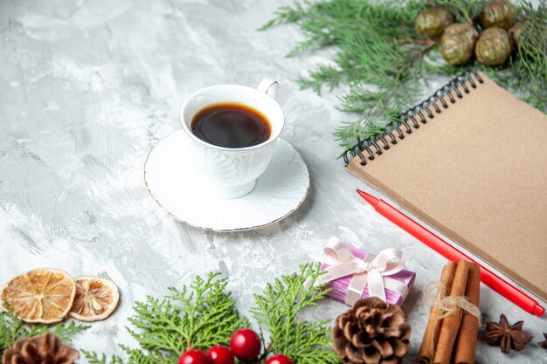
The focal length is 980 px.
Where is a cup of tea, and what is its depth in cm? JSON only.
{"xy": [231, 134], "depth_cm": 75.3}
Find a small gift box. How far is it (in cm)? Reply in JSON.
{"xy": [365, 274], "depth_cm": 70.3}
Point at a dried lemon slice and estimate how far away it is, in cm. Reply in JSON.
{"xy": [93, 298], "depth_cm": 68.3}
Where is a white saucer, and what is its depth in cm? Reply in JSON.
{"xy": [221, 210], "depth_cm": 74.4}
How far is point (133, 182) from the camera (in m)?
0.777
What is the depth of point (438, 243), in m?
0.742
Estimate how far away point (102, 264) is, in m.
0.712
